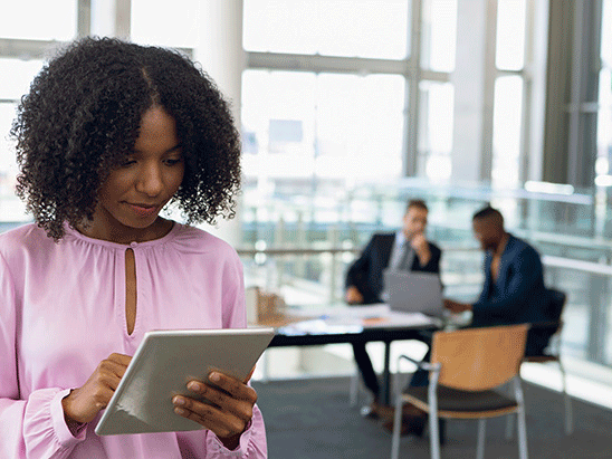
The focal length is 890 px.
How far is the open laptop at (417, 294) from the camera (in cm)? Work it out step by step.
Edges: (384, 293), (442, 293)
True size ≈ 32.9 cm
Apparent size = 442 - 384 = 58 px
Distance = focal length × true size / apparent size = 890 × 32.9 / 58 = 504.8 cm
